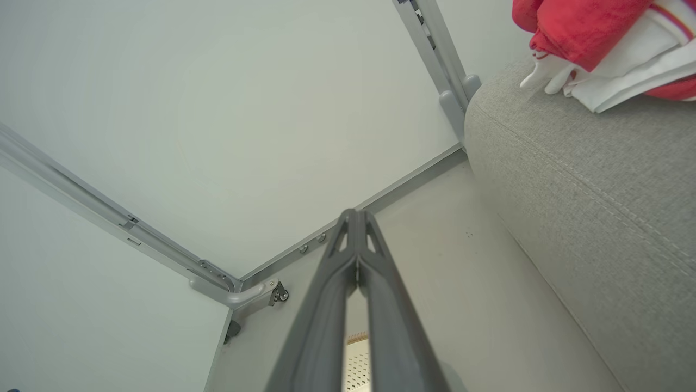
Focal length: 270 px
Estimate the distance from the camera to the clothing at 588,26. [centimeters]
Answer: Around 17.9 centimetres.
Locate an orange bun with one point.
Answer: I can't tell, because I don't see any orange bun.
